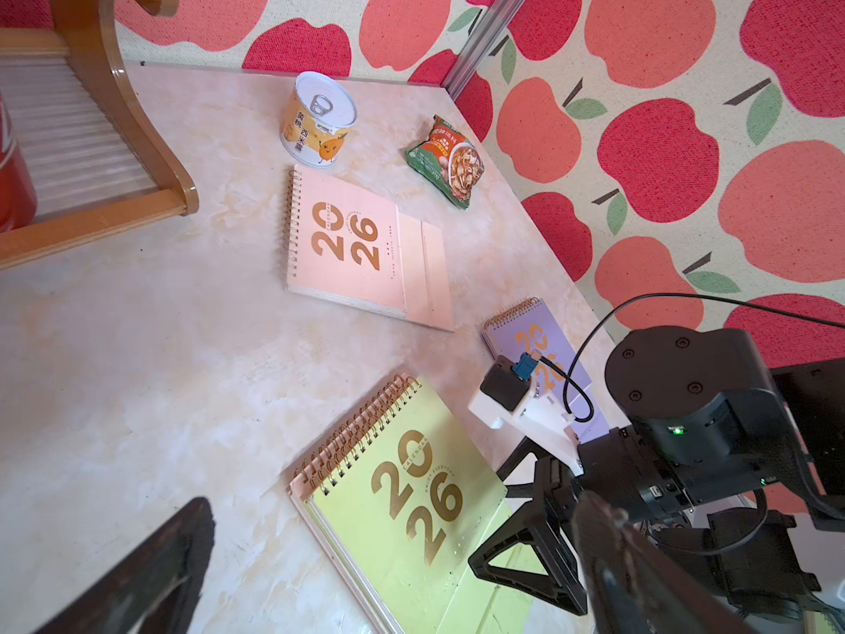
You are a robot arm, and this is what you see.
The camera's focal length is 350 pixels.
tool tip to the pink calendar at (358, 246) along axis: 32.4 centimetres
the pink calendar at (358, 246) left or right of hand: left
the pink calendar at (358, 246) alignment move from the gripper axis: left 3.3 centimetres; down 3.2 centimetres
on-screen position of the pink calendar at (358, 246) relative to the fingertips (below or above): above
